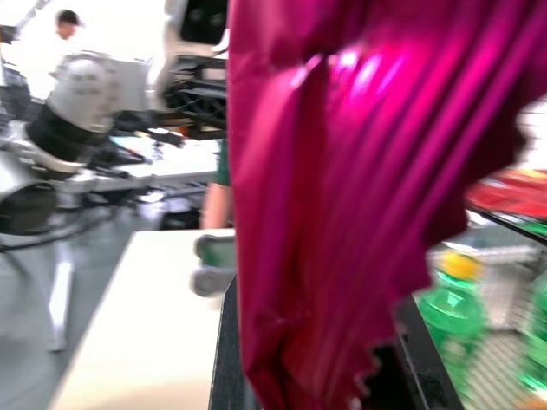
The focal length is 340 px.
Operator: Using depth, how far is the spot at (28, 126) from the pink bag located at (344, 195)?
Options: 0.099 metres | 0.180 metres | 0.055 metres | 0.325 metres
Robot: 0.325 metres
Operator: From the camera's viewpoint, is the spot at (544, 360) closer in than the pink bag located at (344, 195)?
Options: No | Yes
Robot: No
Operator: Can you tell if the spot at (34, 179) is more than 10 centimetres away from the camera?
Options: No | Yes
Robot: Yes
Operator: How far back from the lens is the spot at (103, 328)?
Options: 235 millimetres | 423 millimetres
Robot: 423 millimetres
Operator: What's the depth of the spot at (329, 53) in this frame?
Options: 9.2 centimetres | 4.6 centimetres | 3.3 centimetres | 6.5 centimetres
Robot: 6.5 centimetres
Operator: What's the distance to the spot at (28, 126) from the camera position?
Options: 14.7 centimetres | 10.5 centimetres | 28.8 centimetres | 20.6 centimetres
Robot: 28.8 centimetres
